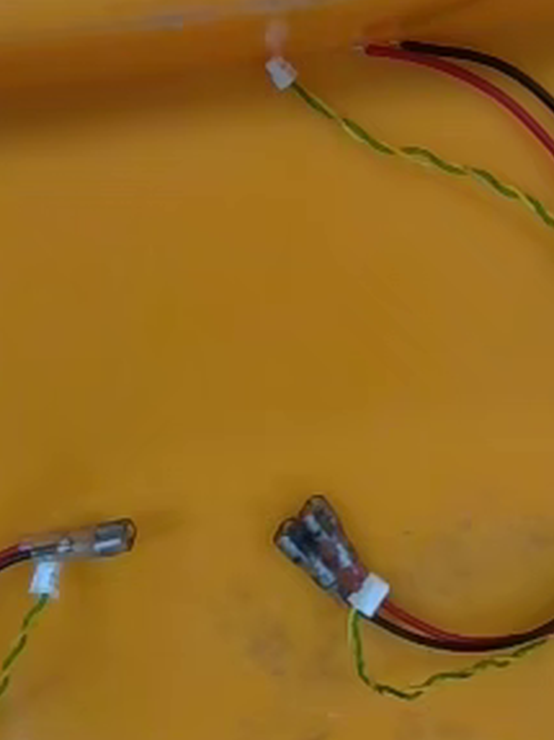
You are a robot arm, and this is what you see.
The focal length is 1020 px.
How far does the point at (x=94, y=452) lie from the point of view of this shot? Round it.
Around 9 inches
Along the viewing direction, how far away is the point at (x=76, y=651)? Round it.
Around 9 inches
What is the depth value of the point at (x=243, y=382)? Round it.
Around 9 inches
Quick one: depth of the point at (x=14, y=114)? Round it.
Around 8 inches
